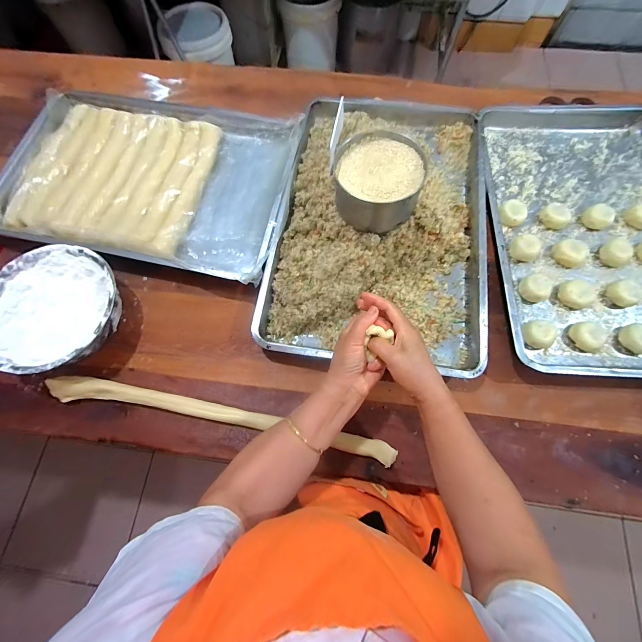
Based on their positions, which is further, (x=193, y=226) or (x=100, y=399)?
(x=193, y=226)

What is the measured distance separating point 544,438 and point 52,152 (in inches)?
44.05

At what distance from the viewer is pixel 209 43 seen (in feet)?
4.359

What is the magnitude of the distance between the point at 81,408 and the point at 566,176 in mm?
1070

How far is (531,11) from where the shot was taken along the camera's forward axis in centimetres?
158.4

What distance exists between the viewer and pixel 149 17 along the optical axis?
46.61 inches

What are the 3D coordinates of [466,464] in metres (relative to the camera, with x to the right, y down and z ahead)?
(0.165, 0.162, 0.347)

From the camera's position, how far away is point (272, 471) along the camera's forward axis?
0.372 metres

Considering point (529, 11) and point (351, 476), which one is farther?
point (529, 11)

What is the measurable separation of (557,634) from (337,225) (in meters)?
0.520

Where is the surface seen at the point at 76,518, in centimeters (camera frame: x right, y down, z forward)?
(-83.1, 67.1, 103.8)

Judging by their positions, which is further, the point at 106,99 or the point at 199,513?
the point at 106,99

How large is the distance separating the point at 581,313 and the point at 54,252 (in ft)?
3.164

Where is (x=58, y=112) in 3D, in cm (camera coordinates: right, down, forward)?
(-59.9, -47.4, 69.8)

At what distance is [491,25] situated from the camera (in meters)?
1.689

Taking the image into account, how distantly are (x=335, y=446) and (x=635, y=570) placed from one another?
1.178 m

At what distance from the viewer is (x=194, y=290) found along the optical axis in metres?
0.598

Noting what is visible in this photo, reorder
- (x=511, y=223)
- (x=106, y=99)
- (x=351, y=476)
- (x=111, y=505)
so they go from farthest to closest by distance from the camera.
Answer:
(x=111, y=505) > (x=106, y=99) > (x=511, y=223) > (x=351, y=476)

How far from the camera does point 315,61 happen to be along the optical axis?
1.625m

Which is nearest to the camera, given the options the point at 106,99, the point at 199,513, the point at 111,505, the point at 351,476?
the point at 199,513

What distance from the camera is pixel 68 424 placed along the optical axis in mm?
519

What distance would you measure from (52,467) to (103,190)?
0.996 metres

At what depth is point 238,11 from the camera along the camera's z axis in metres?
1.486
